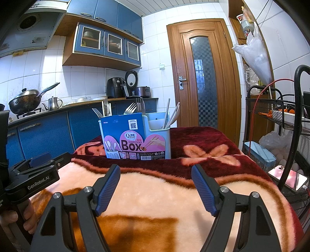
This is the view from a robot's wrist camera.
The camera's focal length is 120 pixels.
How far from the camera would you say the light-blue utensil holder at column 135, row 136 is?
The camera is 27.5 cm from the light-blue utensil holder at column 135, row 136.
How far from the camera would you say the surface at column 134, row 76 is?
The camera is 160.8 cm from the surface at column 134, row 76.
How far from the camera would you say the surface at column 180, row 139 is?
The camera is 41.4 cm from the surface at column 180, row 139.
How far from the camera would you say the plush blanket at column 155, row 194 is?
The camera is 17.2 cm from the plush blanket at column 155, row 194.
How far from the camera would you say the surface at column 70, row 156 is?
The camera is 16.3 cm from the surface at column 70, row 156.
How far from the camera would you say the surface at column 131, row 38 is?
The camera is 126.4 cm from the surface at column 131, row 38.
